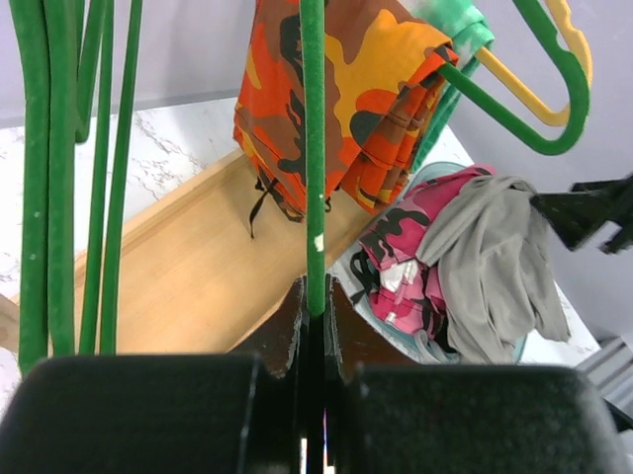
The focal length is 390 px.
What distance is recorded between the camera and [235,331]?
53.9 centimetres

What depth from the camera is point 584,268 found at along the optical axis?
2.448 ft

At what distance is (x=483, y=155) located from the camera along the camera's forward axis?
88.2 cm

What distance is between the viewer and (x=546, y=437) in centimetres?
3.0

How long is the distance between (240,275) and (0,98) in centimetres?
45.0

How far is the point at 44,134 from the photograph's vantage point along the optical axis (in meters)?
0.110

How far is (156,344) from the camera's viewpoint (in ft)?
1.655

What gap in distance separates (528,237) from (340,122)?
26.7 centimetres

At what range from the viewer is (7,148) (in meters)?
0.574

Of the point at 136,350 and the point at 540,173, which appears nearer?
the point at 136,350

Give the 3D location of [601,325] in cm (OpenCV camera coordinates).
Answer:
(54.5, 17.0, 74.8)

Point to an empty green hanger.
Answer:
(314, 148)

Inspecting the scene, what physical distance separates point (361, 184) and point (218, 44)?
0.407 m

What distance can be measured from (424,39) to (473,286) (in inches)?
11.05

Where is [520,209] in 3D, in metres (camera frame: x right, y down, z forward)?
(0.241, -0.035, 0.469)

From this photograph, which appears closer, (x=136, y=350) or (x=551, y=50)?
(x=551, y=50)

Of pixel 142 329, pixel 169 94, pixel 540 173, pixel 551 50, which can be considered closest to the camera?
pixel 551 50

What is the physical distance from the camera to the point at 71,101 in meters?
0.113
